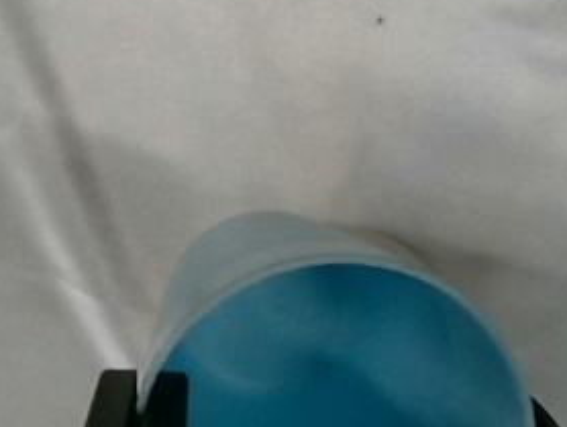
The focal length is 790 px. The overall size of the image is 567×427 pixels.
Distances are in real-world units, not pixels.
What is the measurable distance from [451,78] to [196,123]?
0.350ft

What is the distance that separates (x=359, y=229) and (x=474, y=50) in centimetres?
8.8

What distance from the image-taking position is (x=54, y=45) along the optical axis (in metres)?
0.312

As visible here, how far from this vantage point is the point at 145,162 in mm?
328

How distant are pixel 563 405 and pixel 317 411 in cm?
18.6

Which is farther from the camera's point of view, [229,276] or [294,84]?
[294,84]

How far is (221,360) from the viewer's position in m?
0.243

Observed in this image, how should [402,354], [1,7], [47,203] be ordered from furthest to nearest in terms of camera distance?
1. [47,203]
2. [1,7]
3. [402,354]

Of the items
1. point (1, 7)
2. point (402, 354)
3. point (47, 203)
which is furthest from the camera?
point (47, 203)

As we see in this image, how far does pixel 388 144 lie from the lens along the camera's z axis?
336 mm

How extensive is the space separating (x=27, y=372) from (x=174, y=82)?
0.470ft

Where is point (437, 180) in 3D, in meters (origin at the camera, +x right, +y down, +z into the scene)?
(0.064, -0.014, 0.342)

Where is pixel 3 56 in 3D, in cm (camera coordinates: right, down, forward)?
(-11.5, -6.4, 31.1)

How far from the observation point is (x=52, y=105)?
12.51 inches

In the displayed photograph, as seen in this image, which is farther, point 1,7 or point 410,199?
point 410,199

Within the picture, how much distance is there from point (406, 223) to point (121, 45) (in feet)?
0.464

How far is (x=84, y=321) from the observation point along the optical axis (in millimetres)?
341

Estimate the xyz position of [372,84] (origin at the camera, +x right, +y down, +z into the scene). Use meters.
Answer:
(0.036, -0.053, 0.329)

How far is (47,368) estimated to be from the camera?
345 millimetres

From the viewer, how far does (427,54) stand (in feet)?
1.078

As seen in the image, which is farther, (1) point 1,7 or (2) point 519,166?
(2) point 519,166

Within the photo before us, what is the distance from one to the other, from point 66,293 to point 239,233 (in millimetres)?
97

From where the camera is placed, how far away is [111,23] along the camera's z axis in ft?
1.025
